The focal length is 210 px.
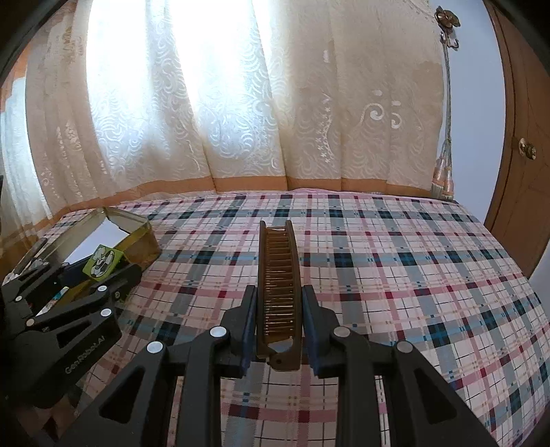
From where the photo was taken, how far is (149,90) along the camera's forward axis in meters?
0.281

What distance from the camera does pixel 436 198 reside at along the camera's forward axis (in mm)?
364

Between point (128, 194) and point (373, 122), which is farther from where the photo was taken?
point (128, 194)

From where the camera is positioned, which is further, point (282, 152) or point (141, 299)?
point (282, 152)

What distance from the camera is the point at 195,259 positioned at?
0.248 m

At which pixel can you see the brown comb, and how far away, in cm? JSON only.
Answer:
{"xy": [278, 274], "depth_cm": 12.4}

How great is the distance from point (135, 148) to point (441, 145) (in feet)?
2.264

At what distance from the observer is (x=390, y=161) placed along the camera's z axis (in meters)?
0.334

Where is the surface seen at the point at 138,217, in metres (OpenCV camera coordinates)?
(-0.194, -0.027, 0.248)

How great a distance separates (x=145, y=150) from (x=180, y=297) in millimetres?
376

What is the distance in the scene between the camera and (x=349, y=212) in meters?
0.319

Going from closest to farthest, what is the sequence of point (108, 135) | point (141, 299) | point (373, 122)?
point (141, 299) → point (373, 122) → point (108, 135)

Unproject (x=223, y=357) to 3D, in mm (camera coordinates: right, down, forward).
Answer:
(-20, 45, 68)

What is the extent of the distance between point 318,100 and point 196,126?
221mm

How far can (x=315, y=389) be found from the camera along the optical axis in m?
0.120

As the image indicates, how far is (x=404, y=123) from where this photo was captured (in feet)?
0.923

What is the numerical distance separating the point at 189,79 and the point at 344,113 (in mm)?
278

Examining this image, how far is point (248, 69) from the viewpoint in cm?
25.6
